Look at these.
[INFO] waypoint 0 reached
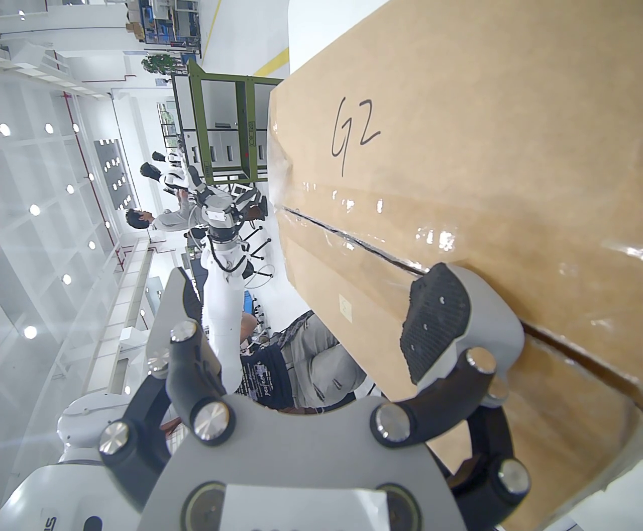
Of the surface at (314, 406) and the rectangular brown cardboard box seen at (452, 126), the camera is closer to the rectangular brown cardboard box seen at (452, 126).
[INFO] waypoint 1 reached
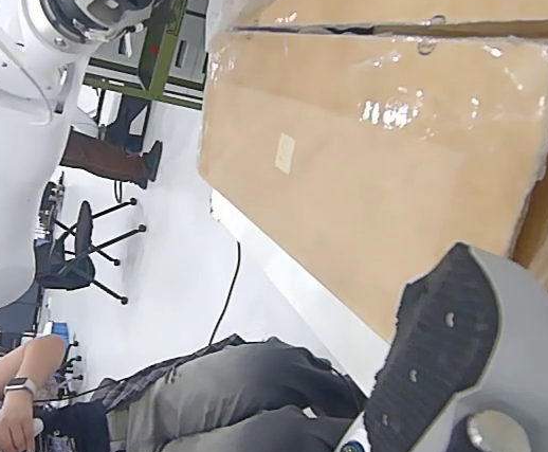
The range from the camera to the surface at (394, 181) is 8.6 inches.
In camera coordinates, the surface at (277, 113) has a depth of 12.4 inches.
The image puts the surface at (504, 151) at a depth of 6.8 inches.
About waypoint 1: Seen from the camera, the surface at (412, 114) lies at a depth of 8.3 inches.
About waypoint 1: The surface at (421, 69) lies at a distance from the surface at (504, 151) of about 2.1 inches.
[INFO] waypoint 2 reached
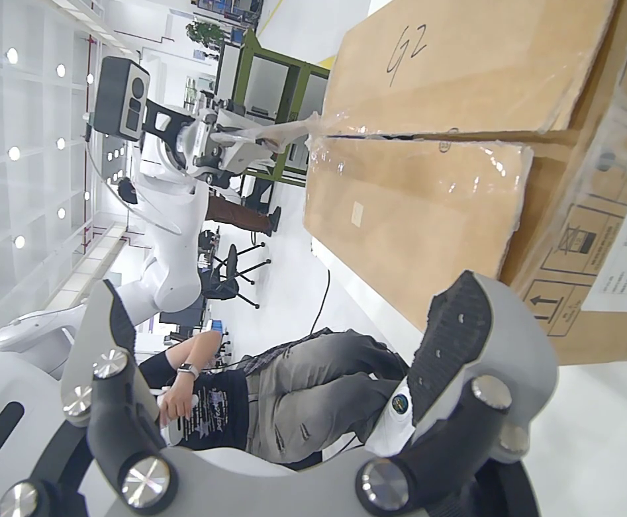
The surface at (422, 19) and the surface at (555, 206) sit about 6.2 inches from each other.
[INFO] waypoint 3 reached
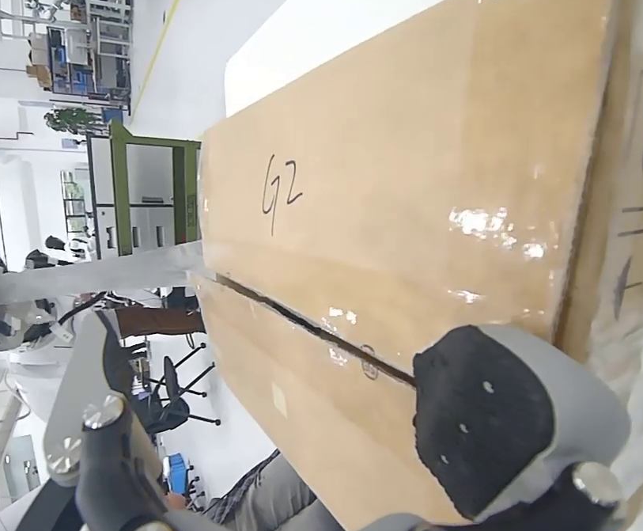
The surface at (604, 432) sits 2.7 inches from the camera.
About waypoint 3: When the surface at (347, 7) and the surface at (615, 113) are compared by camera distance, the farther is the surface at (347, 7).
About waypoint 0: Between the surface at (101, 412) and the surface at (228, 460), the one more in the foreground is the surface at (228, 460).
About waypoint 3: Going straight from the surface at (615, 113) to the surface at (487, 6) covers 1.9 inches.
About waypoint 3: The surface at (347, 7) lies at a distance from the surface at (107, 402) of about 18.5 inches.
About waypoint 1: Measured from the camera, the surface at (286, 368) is 40.6 inches away.
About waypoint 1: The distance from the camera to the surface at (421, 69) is 8.2 inches.
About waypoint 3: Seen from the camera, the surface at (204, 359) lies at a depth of 142.8 inches.
